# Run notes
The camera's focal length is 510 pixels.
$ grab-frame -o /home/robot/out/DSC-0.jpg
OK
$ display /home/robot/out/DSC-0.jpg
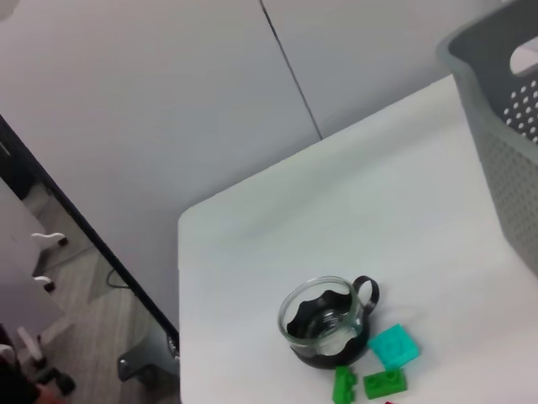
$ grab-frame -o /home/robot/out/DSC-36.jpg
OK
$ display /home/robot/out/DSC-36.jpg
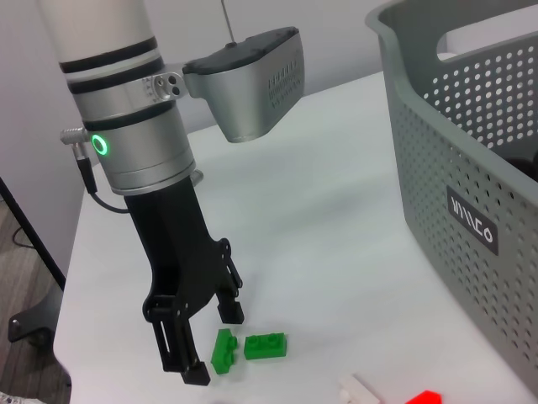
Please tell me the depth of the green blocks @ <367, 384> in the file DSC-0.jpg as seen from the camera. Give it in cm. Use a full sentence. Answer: Along the camera's viewing axis, the green blocks @ <367, 384> in the file DSC-0.jpg is 40.0 cm out.
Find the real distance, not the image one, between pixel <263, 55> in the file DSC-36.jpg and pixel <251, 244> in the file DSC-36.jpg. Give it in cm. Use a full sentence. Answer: The vector from pixel <263, 55> in the file DSC-36.jpg to pixel <251, 244> in the file DSC-36.jpg has a length of 25.7 cm.
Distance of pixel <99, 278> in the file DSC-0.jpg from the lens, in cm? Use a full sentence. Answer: The estimated depth of pixel <99, 278> in the file DSC-0.jpg from the camera is 232.1 cm.
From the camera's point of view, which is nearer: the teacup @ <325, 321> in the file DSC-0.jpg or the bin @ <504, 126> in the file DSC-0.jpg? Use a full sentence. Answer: Measured from the camera, the closer of the teacup @ <325, 321> in the file DSC-0.jpg and the bin @ <504, 126> in the file DSC-0.jpg is the bin.
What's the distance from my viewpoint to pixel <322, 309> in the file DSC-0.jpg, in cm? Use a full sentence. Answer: In camera coordinates, pixel <322, 309> in the file DSC-0.jpg has a depth of 46.9 cm.
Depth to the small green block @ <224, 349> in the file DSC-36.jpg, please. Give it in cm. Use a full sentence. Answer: The scene depth at the small green block @ <224, 349> in the file DSC-36.jpg is 38.9 cm.
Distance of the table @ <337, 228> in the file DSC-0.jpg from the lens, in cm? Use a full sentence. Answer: Along the camera's viewing axis, the table @ <337, 228> in the file DSC-0.jpg is 59.9 cm out.
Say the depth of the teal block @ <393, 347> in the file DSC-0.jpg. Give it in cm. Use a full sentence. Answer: From where the picture was taken, the teal block @ <393, 347> in the file DSC-0.jpg is about 42.0 cm away.
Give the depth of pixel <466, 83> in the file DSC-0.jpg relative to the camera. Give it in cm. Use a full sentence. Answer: The distance between the lens and pixel <466, 83> in the file DSC-0.jpg is 35.3 cm.
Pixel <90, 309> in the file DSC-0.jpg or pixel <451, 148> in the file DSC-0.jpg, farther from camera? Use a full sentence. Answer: Given pixel <90, 309> in the file DSC-0.jpg and pixel <451, 148> in the file DSC-0.jpg, the farther one from the lens is pixel <90, 309> in the file DSC-0.jpg.
